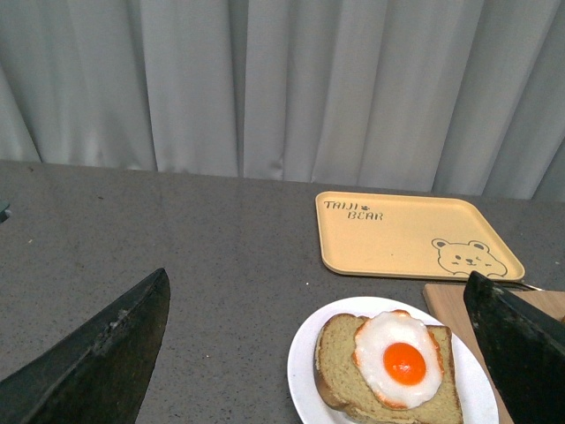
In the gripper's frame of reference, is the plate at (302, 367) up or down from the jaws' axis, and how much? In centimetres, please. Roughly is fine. Down by 24 centimetres.
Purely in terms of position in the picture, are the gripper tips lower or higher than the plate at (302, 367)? Higher.
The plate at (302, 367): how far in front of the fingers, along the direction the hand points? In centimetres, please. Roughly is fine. 15 centimetres.
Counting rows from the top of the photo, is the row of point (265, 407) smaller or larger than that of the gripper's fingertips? Larger.
